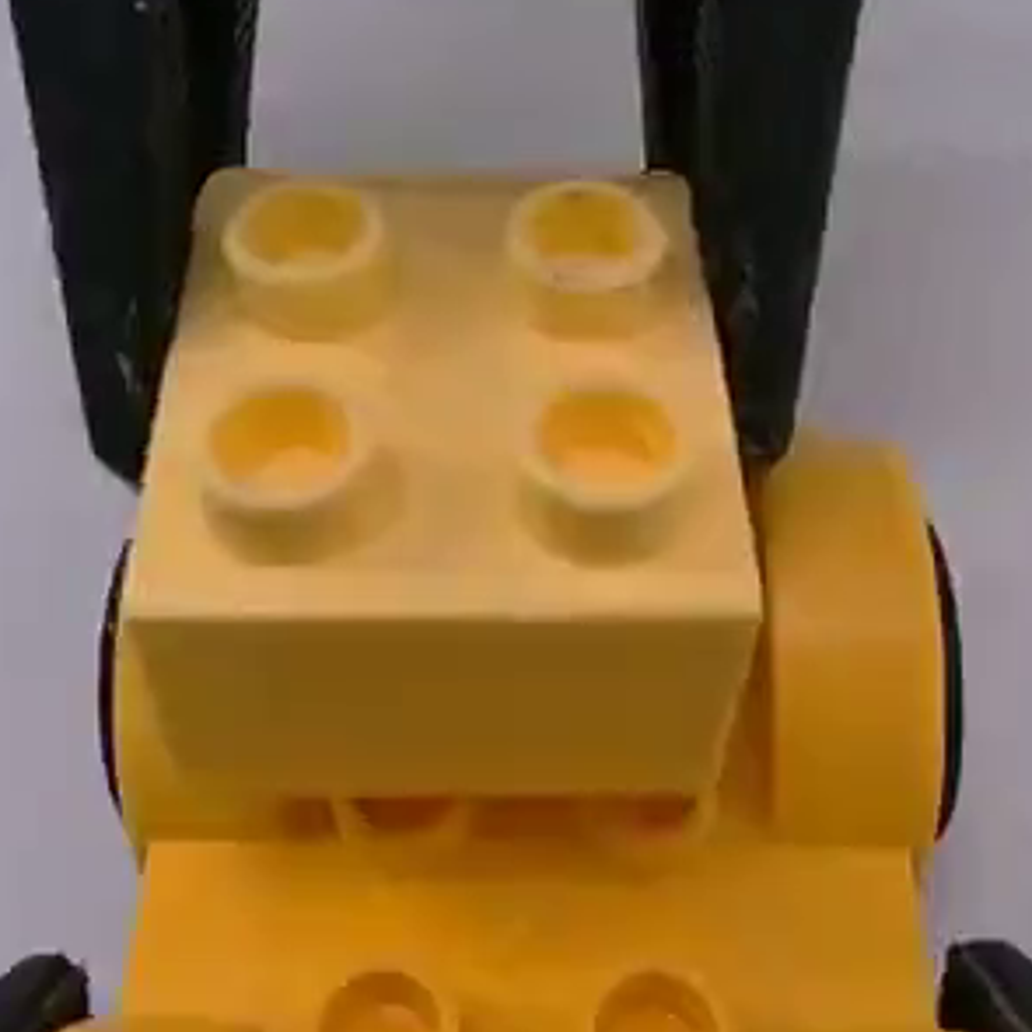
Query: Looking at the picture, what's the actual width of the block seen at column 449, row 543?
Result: Maybe 3 centimetres.
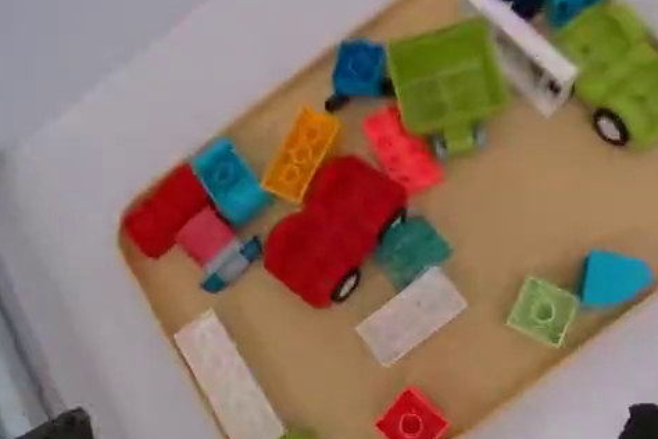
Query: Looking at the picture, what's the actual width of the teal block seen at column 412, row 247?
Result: Maybe 4 centimetres.
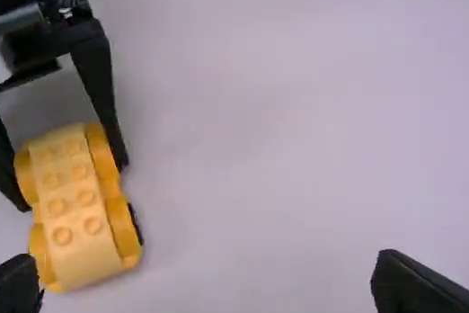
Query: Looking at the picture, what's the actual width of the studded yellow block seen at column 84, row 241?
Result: Maybe 5 centimetres.
